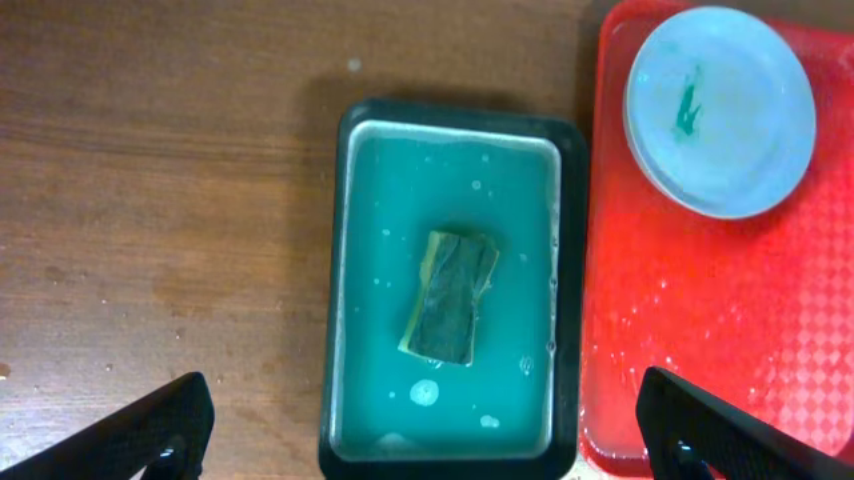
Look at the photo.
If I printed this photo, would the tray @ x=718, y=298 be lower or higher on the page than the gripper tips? higher
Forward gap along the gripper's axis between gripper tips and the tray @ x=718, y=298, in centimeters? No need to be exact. 25
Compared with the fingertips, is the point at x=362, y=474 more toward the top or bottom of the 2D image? bottom
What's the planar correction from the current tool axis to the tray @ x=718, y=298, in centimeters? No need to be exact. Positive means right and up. (26, -14)
